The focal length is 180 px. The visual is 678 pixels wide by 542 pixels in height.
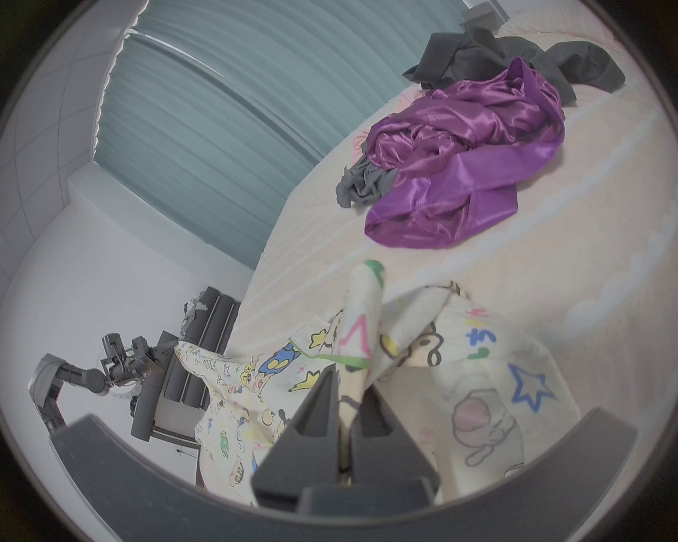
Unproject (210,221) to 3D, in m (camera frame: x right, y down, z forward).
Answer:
(-1.409, -0.544, 1.710)

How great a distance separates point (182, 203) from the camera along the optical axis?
150.0cm

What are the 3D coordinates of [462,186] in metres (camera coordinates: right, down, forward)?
(0.101, -0.069, 0.122)

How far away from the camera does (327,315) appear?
7.95 inches

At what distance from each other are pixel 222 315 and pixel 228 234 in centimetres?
90.1

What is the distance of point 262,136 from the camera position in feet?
3.810

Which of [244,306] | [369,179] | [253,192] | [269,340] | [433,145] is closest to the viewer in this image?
[433,145]

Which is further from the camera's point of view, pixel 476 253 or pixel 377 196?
pixel 377 196

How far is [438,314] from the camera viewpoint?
10.4 cm

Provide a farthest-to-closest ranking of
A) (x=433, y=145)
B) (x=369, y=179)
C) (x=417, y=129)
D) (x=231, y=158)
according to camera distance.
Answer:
(x=231, y=158) → (x=369, y=179) → (x=417, y=129) → (x=433, y=145)

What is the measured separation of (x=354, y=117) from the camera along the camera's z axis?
1.055m

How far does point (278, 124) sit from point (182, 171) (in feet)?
3.507

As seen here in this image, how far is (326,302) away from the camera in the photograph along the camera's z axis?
221mm

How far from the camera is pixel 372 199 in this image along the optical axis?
25.5 centimetres

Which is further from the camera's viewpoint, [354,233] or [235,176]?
[235,176]

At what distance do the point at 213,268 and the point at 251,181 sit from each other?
3.641ft

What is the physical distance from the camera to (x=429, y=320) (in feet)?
0.332

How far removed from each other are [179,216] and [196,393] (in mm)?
1822

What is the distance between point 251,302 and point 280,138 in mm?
1329

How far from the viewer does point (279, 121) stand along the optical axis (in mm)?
1067

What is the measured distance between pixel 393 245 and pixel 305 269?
179 millimetres

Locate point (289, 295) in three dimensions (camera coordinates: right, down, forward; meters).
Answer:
(-0.086, 0.044, 0.313)

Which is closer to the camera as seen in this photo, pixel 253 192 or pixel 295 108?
pixel 295 108
